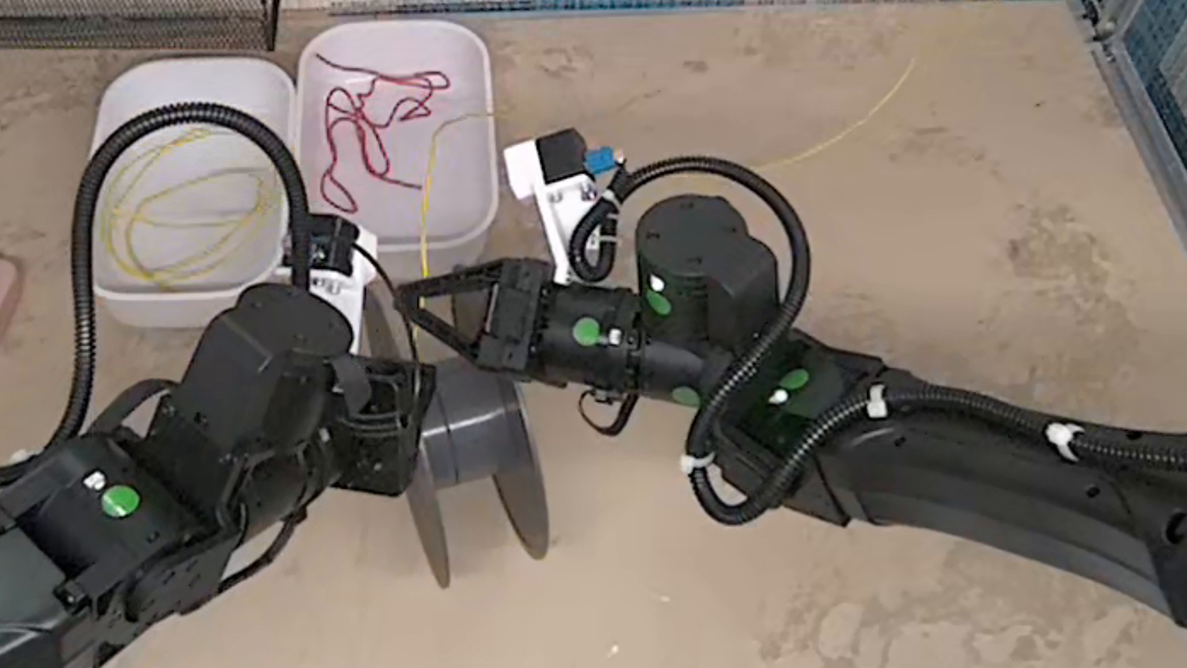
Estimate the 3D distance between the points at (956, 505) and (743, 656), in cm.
33.2
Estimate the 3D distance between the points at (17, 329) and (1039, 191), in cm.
86.1
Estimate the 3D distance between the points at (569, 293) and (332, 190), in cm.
40.6
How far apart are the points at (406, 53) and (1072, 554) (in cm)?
71.6
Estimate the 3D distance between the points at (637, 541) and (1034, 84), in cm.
59.8
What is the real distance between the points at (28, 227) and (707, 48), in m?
0.635
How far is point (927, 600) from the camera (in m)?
0.880
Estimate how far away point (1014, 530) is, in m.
0.556
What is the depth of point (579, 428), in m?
0.730
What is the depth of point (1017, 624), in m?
0.869
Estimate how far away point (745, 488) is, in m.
0.660
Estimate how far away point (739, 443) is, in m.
0.652
